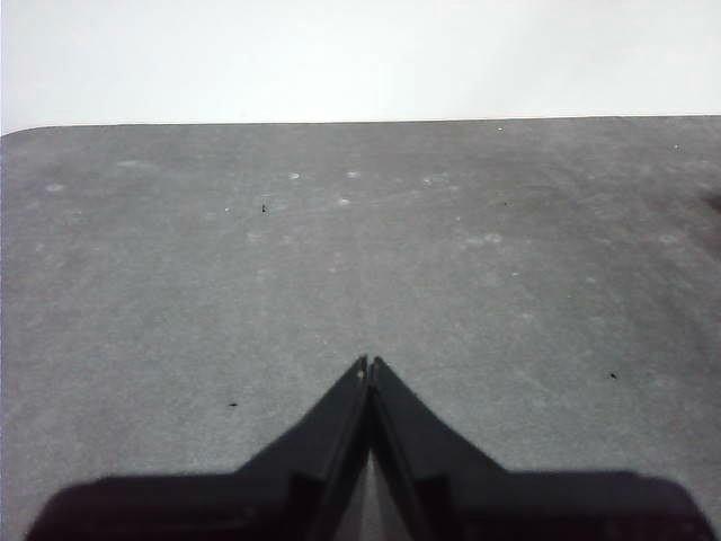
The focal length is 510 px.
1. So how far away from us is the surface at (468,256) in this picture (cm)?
41.8 cm
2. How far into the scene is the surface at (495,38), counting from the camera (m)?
0.686 m
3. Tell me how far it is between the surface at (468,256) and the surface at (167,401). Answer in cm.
25.0 cm
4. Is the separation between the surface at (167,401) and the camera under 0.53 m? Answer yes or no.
yes
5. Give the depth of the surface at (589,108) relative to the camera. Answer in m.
0.755 m
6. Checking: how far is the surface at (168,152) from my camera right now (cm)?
60.5 cm
